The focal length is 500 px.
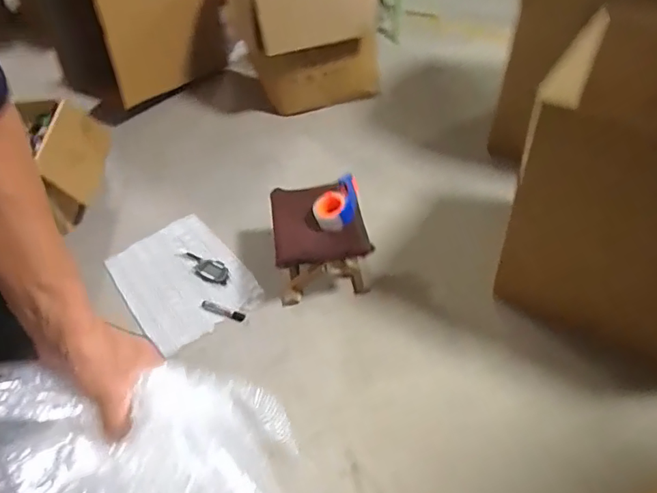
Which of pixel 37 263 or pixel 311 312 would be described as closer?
pixel 37 263

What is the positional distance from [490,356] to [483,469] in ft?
0.877

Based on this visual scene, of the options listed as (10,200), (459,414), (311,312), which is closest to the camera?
(10,200)

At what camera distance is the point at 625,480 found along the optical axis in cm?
103.7

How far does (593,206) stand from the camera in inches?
35.00

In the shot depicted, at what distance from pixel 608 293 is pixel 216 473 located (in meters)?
0.882

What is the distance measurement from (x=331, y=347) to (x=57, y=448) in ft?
3.180

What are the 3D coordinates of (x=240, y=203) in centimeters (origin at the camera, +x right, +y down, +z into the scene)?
(-37.5, -18.2, 213.0)

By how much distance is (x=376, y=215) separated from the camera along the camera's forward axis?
1.709 m

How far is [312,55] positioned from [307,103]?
0.885 ft

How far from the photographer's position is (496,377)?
1.252 metres

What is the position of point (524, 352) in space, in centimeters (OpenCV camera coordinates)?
(48.6, 26.3, 123.3)

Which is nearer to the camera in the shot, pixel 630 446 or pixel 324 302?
pixel 630 446

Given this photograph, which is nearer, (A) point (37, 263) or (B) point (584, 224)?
(A) point (37, 263)

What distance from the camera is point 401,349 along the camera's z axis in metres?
1.346

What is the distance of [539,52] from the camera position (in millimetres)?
1546

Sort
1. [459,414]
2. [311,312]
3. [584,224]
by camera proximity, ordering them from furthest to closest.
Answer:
1. [311,312]
2. [459,414]
3. [584,224]

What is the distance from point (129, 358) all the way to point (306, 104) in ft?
5.890

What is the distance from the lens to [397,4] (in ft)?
8.718

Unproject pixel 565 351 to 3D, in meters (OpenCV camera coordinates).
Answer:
(0.559, 0.248, 1.177)

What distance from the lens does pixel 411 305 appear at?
1371 millimetres

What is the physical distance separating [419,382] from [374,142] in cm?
115.4

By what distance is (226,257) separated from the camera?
154.3cm
